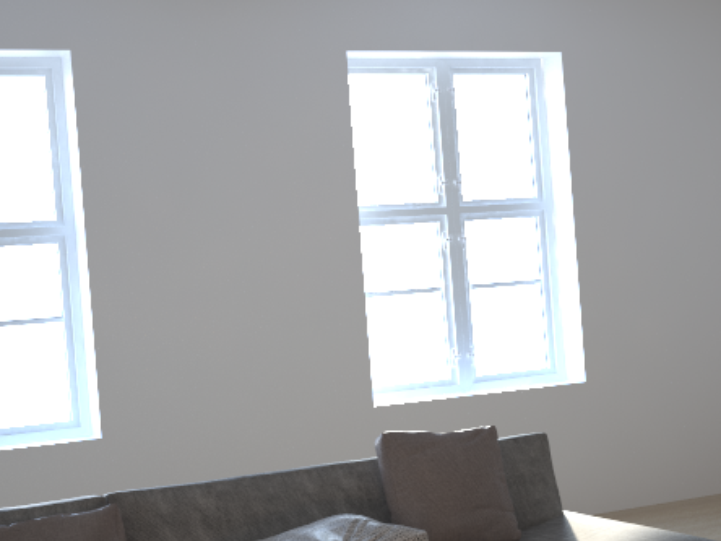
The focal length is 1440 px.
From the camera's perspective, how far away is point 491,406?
7176 mm

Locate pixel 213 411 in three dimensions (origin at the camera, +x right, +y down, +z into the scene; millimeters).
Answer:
(-668, 646, 6615)

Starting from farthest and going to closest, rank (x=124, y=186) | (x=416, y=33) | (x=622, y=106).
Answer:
(x=622, y=106)
(x=416, y=33)
(x=124, y=186)

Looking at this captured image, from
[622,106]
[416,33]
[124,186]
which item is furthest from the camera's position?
[622,106]

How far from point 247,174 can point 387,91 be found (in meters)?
0.98

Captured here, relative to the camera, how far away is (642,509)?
742 centimetres

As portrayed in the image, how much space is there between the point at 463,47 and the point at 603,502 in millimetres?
2445

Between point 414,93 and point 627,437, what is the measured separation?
211cm

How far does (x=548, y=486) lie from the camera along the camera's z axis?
15.3ft

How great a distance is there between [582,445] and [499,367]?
0.59 metres

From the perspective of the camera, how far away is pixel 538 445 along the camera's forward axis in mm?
4695

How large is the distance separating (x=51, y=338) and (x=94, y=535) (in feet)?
9.02

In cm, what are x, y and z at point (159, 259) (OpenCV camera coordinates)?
(-90, -5, 655)

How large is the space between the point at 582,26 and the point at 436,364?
1914 millimetres

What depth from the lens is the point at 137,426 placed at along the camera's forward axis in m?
6.48

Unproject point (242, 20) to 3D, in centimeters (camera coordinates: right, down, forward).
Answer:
(-54, -116, 675)

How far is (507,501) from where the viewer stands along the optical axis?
441cm

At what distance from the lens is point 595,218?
7457 millimetres

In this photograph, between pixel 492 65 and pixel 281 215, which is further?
pixel 492 65

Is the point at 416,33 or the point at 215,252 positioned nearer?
the point at 215,252

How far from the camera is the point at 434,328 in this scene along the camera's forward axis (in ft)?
24.1

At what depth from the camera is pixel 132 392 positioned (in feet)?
21.2
